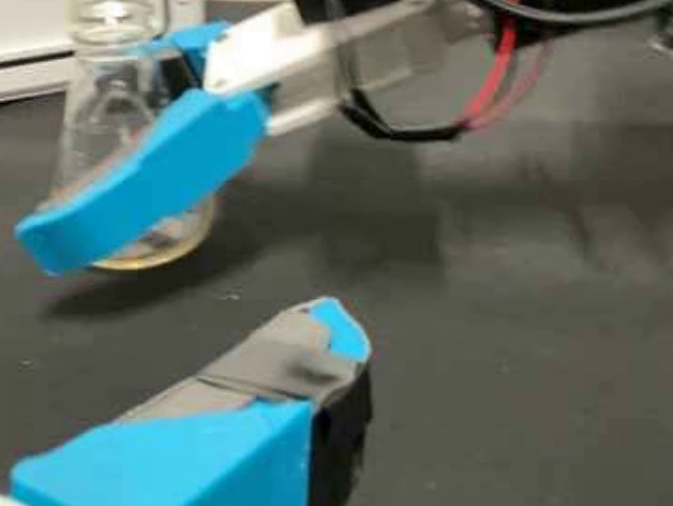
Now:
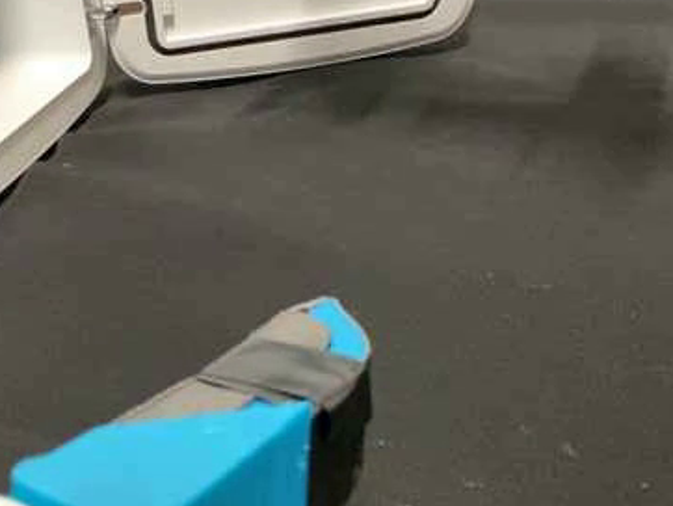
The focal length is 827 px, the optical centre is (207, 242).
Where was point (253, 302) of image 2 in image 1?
out of view
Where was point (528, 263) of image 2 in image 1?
[224, 274]
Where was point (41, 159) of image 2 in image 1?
out of view
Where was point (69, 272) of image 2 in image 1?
out of view
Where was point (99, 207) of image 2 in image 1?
out of view
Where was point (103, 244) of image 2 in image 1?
out of view
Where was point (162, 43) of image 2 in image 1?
out of view
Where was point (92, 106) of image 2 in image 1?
out of view
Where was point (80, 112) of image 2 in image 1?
out of view
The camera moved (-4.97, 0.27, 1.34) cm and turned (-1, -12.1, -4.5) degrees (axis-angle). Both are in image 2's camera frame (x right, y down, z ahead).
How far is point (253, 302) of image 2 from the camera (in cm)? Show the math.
In image 1: out of view, so can't triangulate
Estimated depth ≈ 34.0 cm
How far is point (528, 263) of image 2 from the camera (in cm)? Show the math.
In image 1: (224, 274)
Lens distortion: small
Corrected for the turn = (224, 274) rotated by (1, 12.1, 4.5) degrees = (400, 268)
Disparity in x = 400 - 528 = -128 px
Pixels from centre = 400 - 207 = 193 px
Depth = (focal length * move right - pixels from centre * move ahead) / disparity = (827 * (-4.97) - 193 * 1.34) / (-128) = (-4110.19 - 258.62) / (-128) = -4368.81 / (-128) = 34.1 cm
